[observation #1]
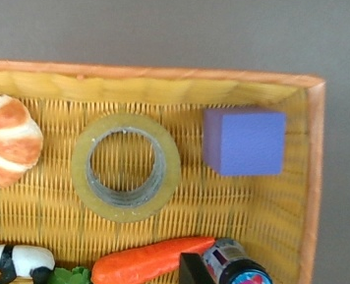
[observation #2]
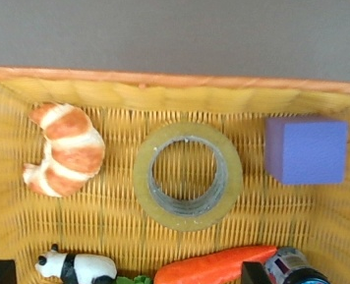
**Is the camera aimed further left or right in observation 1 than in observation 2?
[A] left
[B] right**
[B]

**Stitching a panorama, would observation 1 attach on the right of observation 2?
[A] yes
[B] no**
[A]

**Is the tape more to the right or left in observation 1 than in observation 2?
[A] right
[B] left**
[B]

